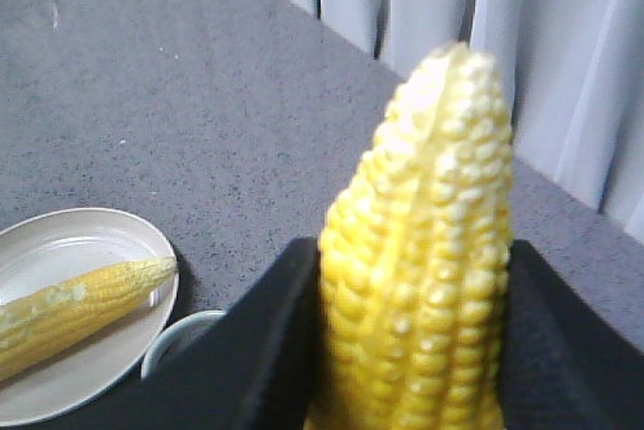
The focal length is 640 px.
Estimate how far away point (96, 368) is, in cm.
49.5
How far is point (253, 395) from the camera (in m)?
0.071
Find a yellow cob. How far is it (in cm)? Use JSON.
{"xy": [417, 234], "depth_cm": 10.2}
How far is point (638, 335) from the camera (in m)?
0.546
